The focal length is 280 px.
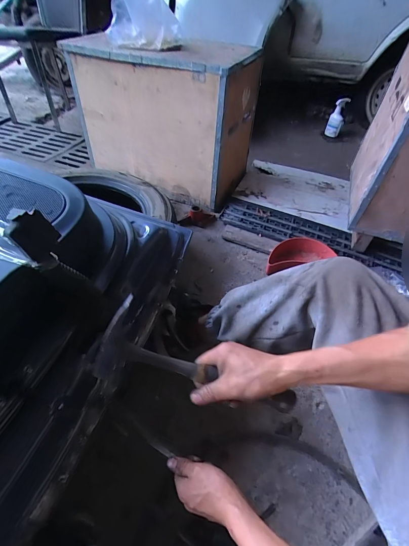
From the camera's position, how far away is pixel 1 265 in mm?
376

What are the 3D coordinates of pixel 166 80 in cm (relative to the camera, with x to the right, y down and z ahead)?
(-12.6, -64.4, 94.9)

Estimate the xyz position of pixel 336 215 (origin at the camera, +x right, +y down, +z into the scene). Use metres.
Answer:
(0.577, -0.254, 1.239)

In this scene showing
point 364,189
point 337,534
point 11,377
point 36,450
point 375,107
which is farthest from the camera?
point 375,107

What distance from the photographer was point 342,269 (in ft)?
1.596

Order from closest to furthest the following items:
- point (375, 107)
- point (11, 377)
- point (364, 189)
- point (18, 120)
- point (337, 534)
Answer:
1. point (11, 377)
2. point (337, 534)
3. point (364, 189)
4. point (18, 120)
5. point (375, 107)

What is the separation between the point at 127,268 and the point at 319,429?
0.592 meters

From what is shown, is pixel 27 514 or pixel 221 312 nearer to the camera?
pixel 27 514

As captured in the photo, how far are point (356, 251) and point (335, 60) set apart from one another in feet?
4.402

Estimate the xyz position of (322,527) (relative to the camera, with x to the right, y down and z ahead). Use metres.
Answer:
(0.233, 0.500, 0.558)

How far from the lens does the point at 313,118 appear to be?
83.31 inches

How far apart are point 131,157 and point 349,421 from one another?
123.7cm

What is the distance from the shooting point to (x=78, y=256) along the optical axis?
17.79 inches

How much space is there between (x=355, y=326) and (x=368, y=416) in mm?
126

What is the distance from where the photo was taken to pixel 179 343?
2.351 feet

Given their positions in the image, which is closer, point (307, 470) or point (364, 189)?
point (307, 470)

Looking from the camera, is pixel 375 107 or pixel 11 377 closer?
pixel 11 377

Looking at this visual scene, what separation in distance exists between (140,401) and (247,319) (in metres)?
0.336

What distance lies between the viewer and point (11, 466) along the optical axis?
1.385 feet

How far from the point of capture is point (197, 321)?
701 millimetres

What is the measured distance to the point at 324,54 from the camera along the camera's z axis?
64.47 inches

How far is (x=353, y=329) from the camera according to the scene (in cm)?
44.1

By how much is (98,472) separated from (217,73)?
1.095 metres
